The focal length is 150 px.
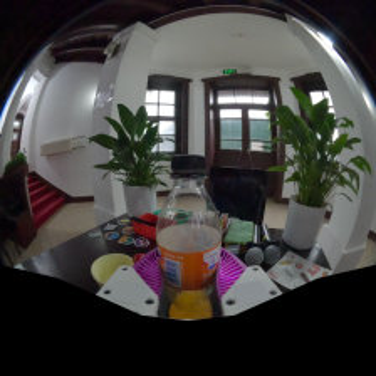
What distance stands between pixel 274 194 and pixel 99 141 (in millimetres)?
3431

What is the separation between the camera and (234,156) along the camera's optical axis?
3.306 metres

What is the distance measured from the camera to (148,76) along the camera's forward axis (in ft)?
8.226

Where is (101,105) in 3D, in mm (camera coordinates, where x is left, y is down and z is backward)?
(910, -856, -1136)

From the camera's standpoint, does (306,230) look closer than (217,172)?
Yes

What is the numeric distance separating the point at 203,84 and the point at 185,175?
365.7 cm

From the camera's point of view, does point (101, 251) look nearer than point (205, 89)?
Yes

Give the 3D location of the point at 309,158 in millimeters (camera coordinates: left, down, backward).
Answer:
(-403, -95, -354)

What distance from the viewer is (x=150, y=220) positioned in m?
0.564

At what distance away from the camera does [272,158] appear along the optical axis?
9.564 ft

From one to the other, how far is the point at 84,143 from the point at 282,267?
342.2 cm

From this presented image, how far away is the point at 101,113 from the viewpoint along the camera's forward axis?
1.151 m

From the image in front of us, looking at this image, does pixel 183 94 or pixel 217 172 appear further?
pixel 183 94

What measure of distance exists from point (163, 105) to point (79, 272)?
360.6 centimetres

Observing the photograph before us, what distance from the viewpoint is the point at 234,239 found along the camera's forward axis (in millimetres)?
413

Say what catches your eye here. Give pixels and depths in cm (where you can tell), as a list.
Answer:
- orange cup (189,261): 9.2 cm
- clear glass jar (185,205)

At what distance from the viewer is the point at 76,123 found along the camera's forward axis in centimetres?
218.7

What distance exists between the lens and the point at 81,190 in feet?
8.514
